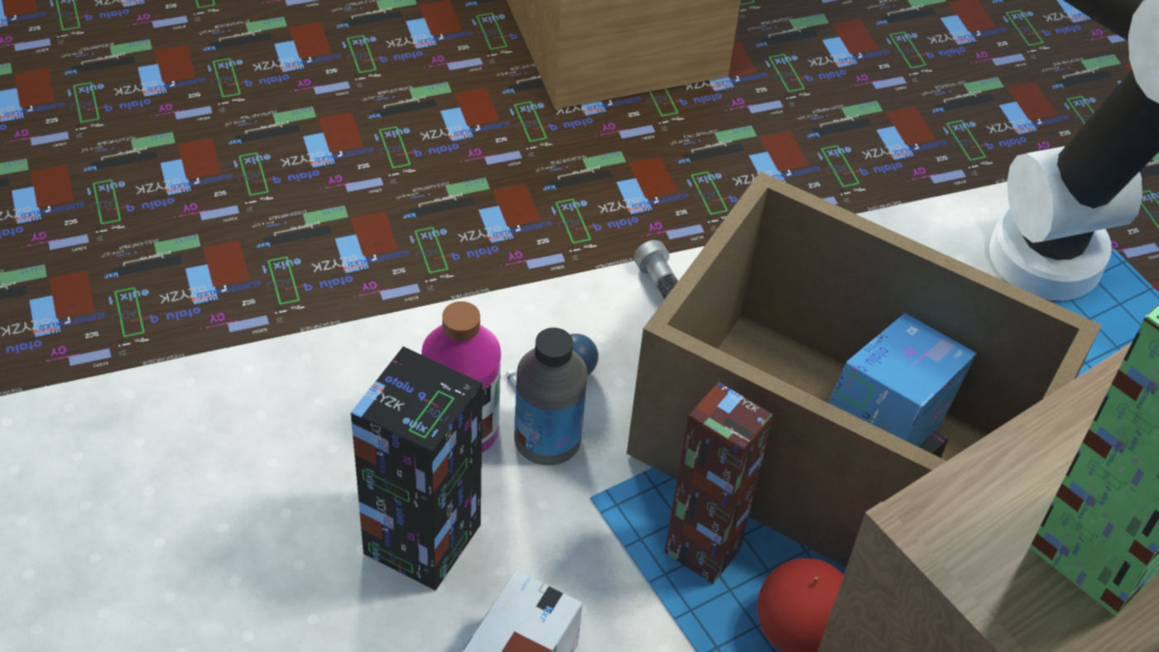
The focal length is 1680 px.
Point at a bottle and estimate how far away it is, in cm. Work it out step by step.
Position in the image: (550, 400)
Opposite edges: (516, 394), (584, 398)
Apparent size = √((584 - 516)² + (398 - 394)²) = 68 px
Real size ≈ 5.5 cm
Depth = focal length × real size / apparent size = 1680 × 5.5 / 68 = 135.9 cm
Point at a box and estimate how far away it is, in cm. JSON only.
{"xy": [903, 380], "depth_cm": 130.8}
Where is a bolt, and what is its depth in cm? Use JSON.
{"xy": [656, 265], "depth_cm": 152.7}
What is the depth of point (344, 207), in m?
2.426
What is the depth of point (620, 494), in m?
1.396
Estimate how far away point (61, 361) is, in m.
2.227
